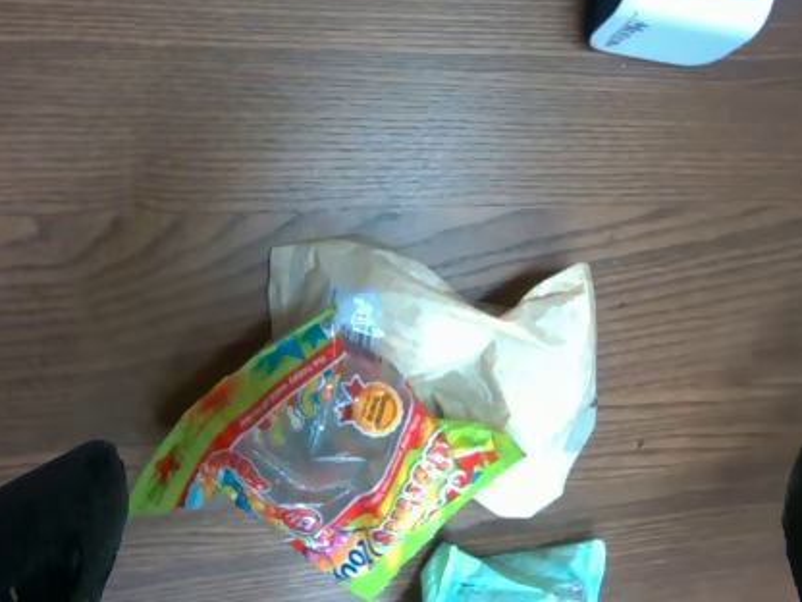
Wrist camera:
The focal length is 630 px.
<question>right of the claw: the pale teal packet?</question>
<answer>Yes</answer>
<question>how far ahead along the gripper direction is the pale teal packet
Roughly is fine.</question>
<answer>~0.18 m</answer>
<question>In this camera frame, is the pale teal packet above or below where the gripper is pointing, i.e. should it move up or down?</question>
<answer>Down</answer>
